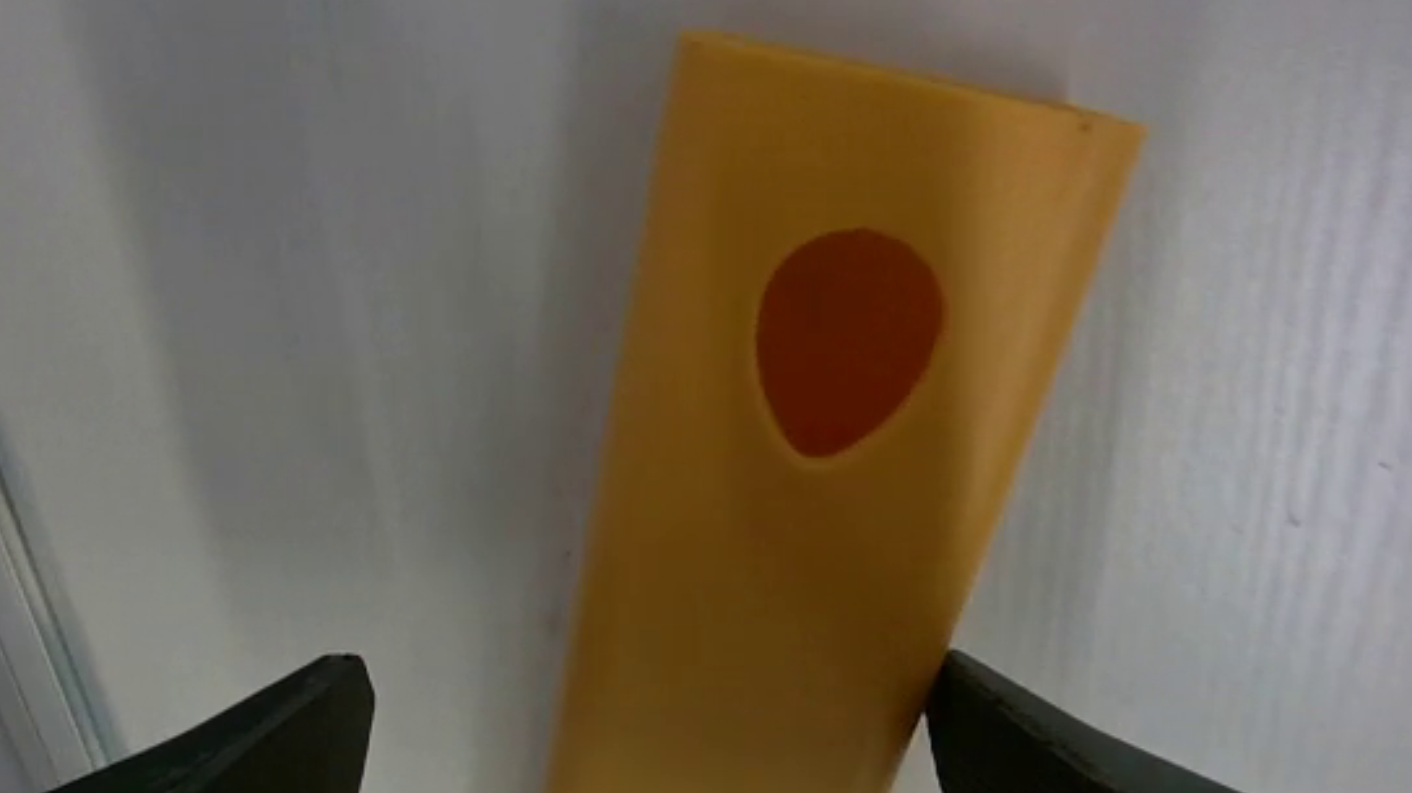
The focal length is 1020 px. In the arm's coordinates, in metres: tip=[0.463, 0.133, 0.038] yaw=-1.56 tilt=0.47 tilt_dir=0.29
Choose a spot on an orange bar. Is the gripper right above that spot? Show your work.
Orange bar: at (869, 248)
Where the gripper would land: (638, 673)
Gap right in the image ≈ 0.028 m
Gap up in the image ≈ 0.063 m
Image right, in the arm's axes = (cos(yaw), sin(yaw)) = (cos(-1.56), sin(-1.56)) = (0.011, -1.000)
Image up, in the arm's axes = (-sin(yaw), cos(yaw)) = (1.000, 0.011)
Move = gap right × image right + gap up × image up = 0.028 × (0.011, -1.000) + 0.063 × (1.000, 0.011) = (0.063, -0.027) m
Target = tip + move = (0.463, 0.133) + (0.063, -0.027) = (0.526, 0.106) m
Length of the move = √(0.063² + (-0.027)²) = 0.069 m
Lined up (within 0.02 m)? 0.069 ≥ 0.02, so no
